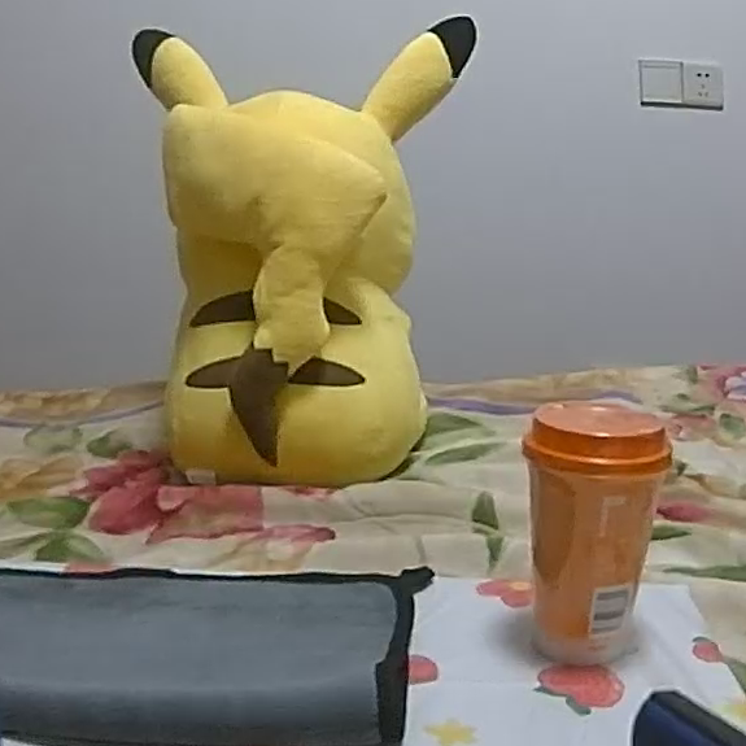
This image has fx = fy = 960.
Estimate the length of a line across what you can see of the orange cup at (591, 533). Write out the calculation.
True size ~ 6.5 cm
Endpoints: (532, 533), (650, 533)
Size in pixels = 650 - 532 = 118 px
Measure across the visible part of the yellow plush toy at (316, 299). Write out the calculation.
True size ~ 35.6 cm
Endpoints: (307, 94), (325, 484)
Size in pixels = sqrt((325 - 307)**2 + (484 - 94)**2) = 390 px
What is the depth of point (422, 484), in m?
0.83
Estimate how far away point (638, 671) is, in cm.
50.8
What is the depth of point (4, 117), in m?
1.76
